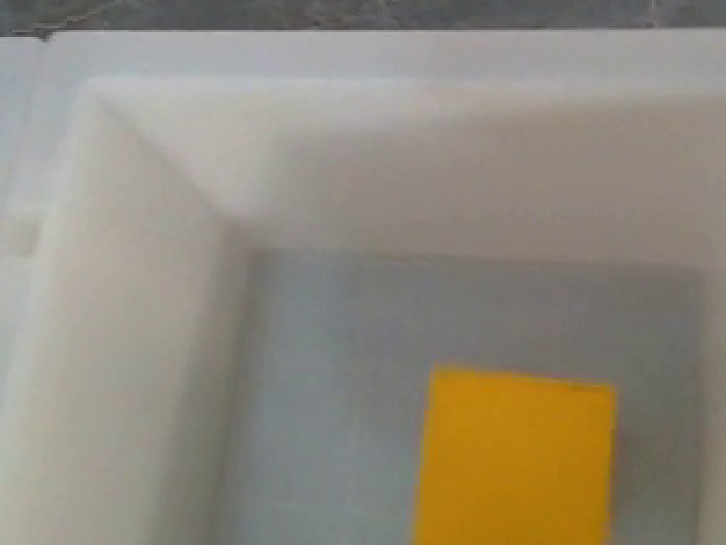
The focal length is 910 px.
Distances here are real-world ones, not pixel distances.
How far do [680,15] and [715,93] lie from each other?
103mm

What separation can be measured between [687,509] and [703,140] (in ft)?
0.264

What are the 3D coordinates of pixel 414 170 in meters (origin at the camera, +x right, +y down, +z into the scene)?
(0.009, -0.017, 0.155)

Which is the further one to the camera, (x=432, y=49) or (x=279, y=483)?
(x=279, y=483)

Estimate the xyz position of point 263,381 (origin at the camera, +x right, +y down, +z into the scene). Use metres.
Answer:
(-0.022, 0.024, 0.201)

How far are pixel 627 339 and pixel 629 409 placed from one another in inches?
0.56

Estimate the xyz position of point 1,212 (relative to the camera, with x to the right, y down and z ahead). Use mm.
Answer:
(-54, -9, 140)

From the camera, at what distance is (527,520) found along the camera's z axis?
5.83 inches

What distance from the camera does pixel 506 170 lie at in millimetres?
150

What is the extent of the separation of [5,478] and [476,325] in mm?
101

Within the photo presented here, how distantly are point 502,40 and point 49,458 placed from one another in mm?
90

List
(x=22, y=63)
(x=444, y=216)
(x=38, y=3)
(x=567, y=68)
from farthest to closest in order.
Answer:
(x=38, y=3), (x=444, y=216), (x=22, y=63), (x=567, y=68)

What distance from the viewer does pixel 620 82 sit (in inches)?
4.83

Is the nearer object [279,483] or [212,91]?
[212,91]

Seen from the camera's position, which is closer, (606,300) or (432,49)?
(432,49)

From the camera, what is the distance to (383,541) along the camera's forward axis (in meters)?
0.186

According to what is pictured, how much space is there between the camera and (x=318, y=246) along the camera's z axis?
7.93 inches

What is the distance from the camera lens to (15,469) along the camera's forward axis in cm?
12.9

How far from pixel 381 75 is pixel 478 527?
75mm

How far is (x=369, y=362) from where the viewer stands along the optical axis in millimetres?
197

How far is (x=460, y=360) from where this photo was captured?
0.633 feet

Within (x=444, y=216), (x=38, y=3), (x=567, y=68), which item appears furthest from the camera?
(x=38, y=3)

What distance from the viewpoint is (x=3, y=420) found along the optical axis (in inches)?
5.06
